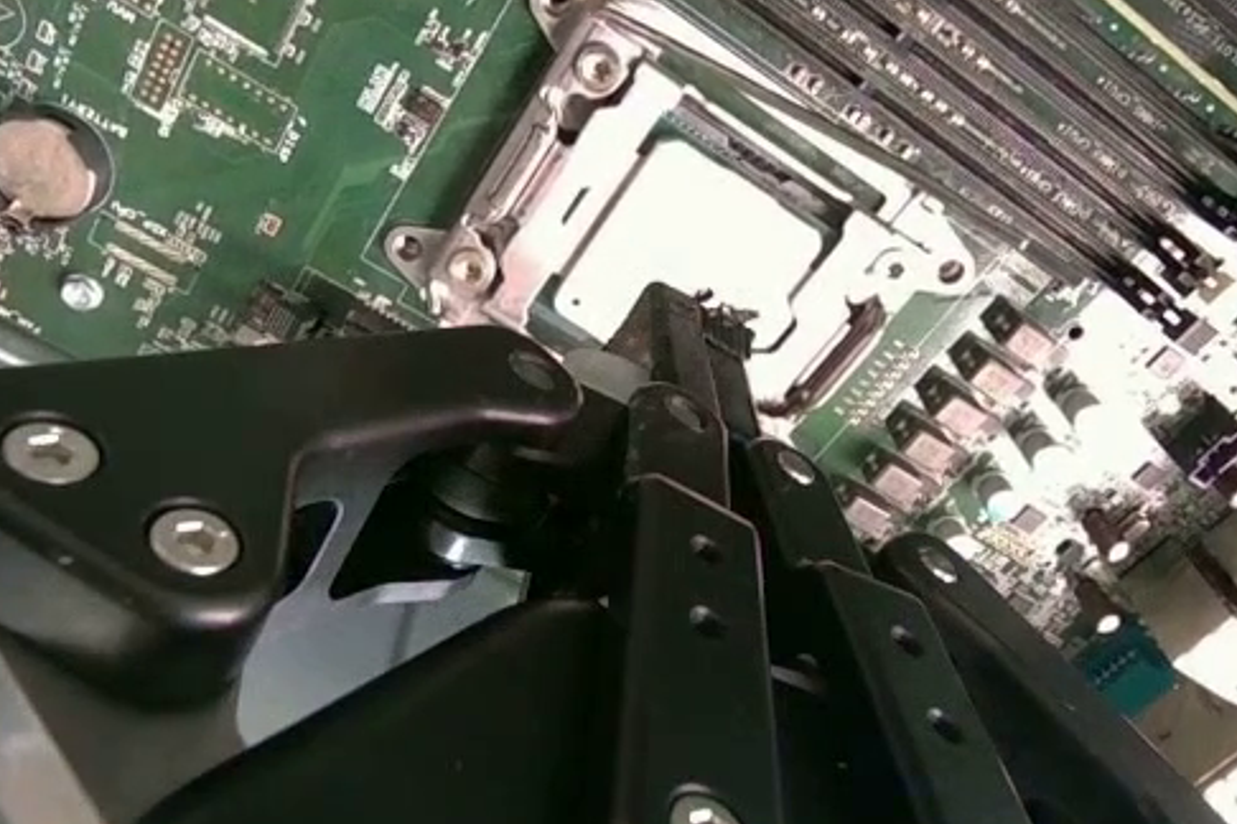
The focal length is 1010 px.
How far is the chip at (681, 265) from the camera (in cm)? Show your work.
Real size ~ 4.2 cm
Endpoints: (607, 215), (780, 331)
Apparent size = sqrt((780 - 607)**2 + (331 - 215)**2) = 208 px
Distance from the camera = focal length * real size / apparent size = 1010 * 4.2 / 208 = 20.4 cm
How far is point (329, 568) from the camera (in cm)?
9.7
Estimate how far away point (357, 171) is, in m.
0.20
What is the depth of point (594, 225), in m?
0.19
